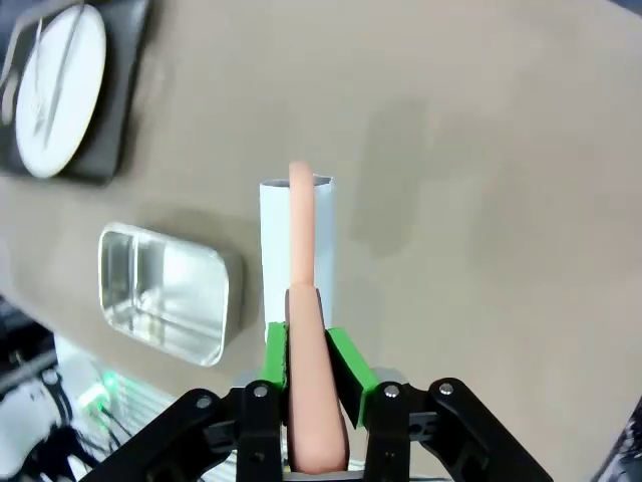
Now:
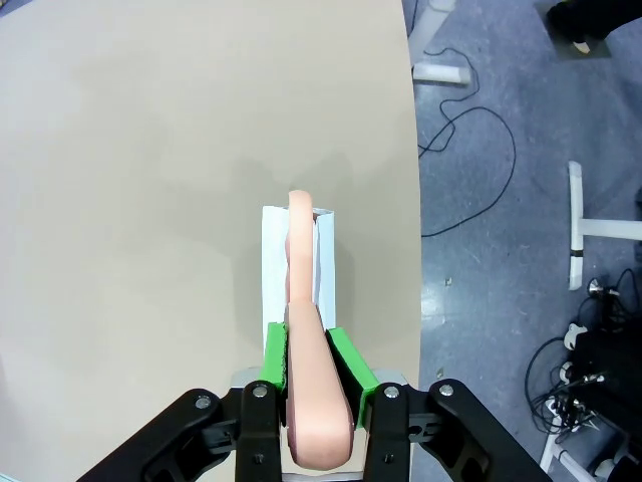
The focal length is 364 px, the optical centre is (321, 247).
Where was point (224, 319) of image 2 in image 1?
[575, 305]
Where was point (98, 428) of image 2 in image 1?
[411, 379]
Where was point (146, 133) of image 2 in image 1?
[560, 140]
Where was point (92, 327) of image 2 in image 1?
[459, 289]
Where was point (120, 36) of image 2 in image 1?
[535, 35]
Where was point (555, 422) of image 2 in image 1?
[625, 443]
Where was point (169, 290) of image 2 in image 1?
[545, 274]
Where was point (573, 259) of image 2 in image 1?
out of view
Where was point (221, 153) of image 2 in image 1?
[609, 181]
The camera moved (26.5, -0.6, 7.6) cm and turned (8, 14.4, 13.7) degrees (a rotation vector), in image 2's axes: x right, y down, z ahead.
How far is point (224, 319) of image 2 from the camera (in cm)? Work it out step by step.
Match in image 1: (575, 305)
Lens distortion: too large to triangulate
Depth by eye: about 27.7 cm
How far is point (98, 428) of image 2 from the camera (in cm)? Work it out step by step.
Match in image 1: (411, 379)
Lens distortion: too large to triangulate
Depth by eye: about 28.4 cm
